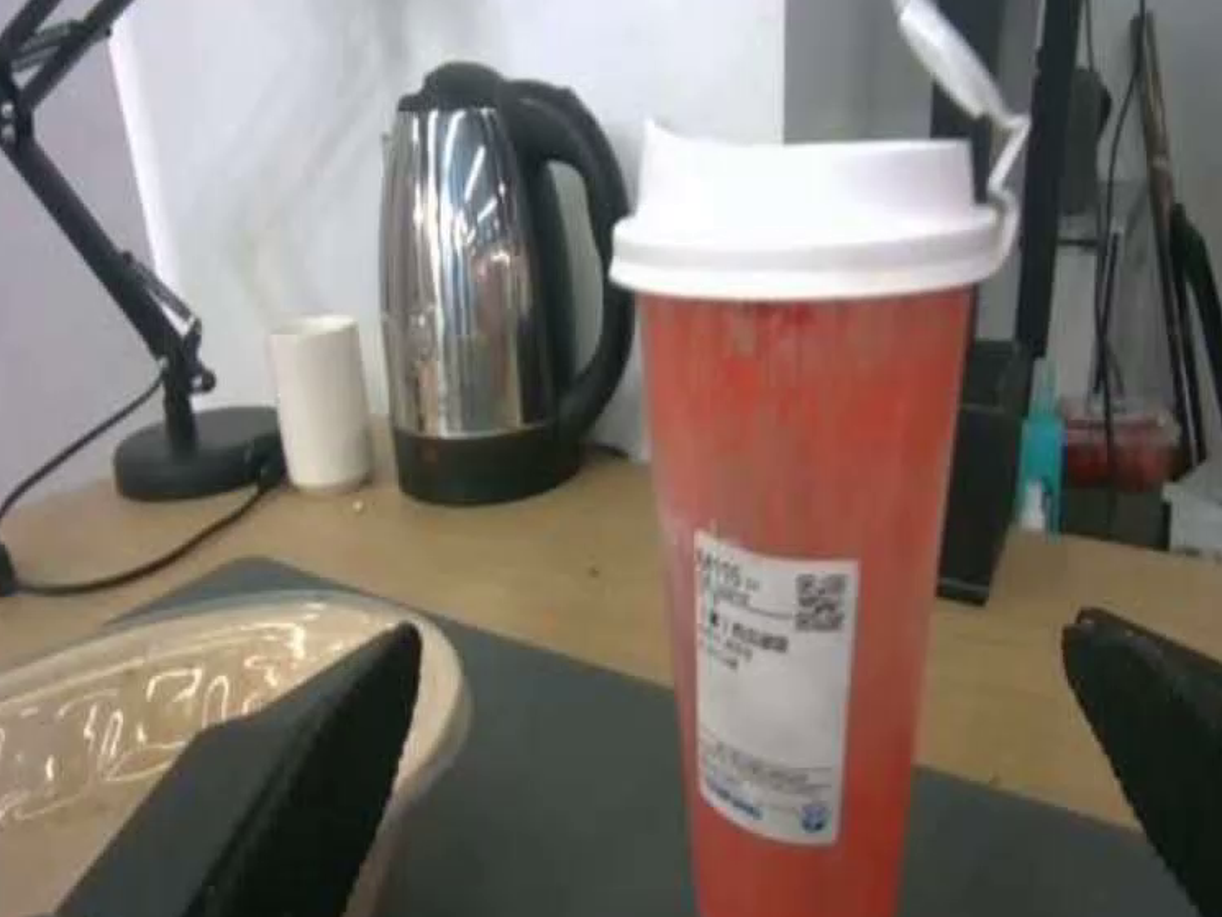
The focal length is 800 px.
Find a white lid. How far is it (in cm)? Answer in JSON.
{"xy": [880, 215], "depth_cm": 15.5}
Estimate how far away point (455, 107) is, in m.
0.561
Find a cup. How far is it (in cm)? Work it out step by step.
Location: (315, 355)
Edges: (278, 410), (367, 398)
Size in pixels = sqrt((367 - 278)**2 + (410 - 398)**2) = 90 px
True size ~ 6.8 cm
Distance = focal length * true size / size in pixels = 800 * 6.8 / 90 = 60.4 cm
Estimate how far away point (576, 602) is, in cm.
48.6
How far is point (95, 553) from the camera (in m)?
0.574
